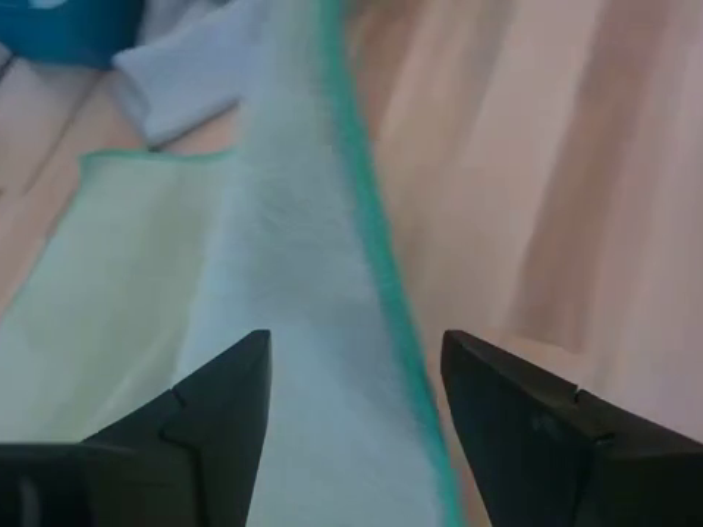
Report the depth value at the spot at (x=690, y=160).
222 millimetres from the camera.

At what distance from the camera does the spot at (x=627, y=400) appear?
About 189 millimetres.

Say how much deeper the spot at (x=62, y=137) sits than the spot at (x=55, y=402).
Roughly 104 millimetres farther from the camera.

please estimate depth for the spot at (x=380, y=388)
213 millimetres, roughly.

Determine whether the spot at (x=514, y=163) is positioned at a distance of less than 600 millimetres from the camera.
Yep

